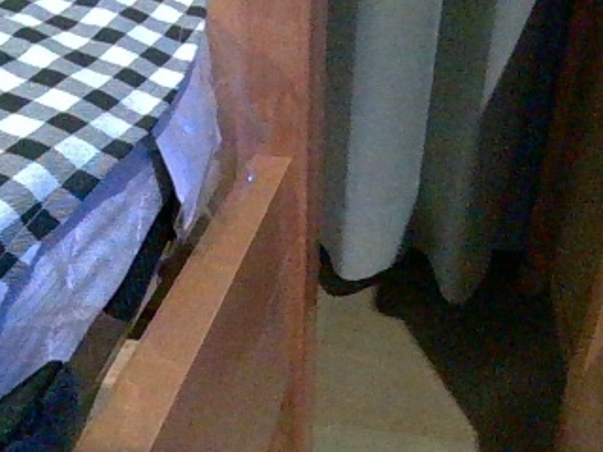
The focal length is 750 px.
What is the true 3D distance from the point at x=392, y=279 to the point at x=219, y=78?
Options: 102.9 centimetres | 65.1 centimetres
65.1 centimetres
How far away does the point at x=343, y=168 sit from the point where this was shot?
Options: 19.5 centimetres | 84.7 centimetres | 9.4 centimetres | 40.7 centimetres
84.7 centimetres
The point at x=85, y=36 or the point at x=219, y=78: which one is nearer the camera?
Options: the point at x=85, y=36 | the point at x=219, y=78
the point at x=85, y=36
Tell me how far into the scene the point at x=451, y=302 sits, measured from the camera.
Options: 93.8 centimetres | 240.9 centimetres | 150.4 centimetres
93.8 centimetres
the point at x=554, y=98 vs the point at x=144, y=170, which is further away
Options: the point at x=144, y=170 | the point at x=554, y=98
the point at x=554, y=98
